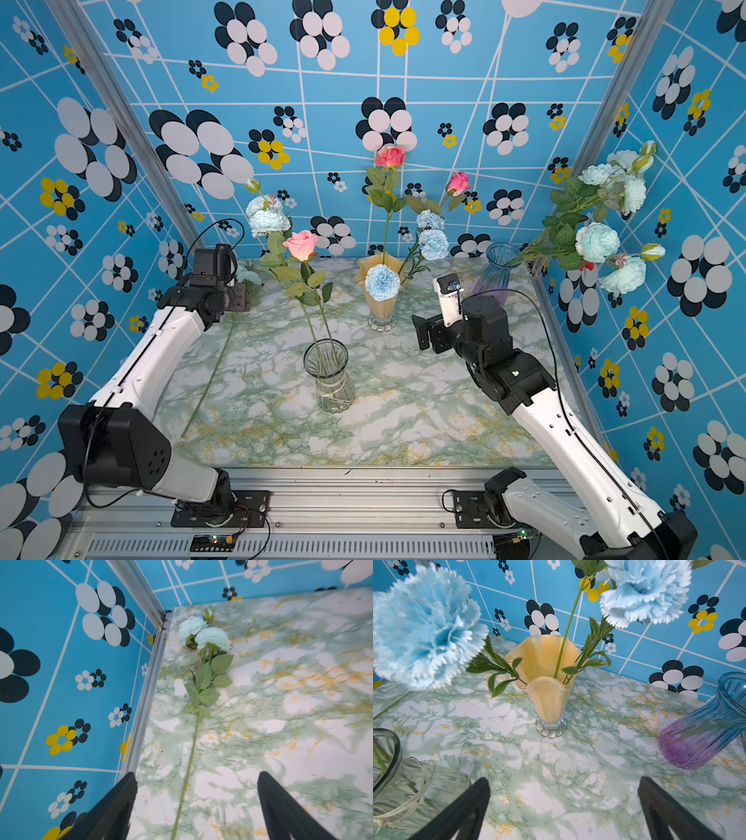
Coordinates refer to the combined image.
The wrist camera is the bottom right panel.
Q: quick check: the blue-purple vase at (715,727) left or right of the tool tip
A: right
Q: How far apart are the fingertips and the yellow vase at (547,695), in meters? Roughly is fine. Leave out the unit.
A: 0.20
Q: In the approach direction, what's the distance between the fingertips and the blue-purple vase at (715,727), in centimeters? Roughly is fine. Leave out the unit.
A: 19
